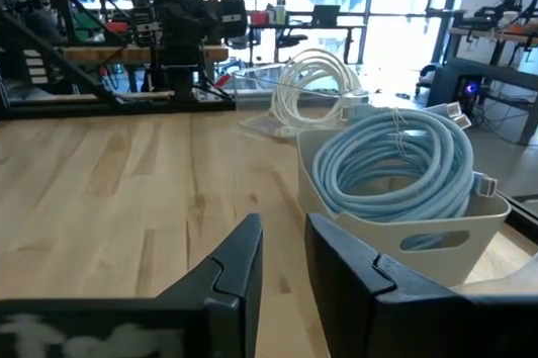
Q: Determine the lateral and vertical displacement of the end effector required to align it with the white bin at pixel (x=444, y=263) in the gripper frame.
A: It's 139 millimetres right and 104 millimetres down in the gripper's frame.
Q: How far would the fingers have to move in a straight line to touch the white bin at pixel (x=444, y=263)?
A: It measures 216 millimetres.
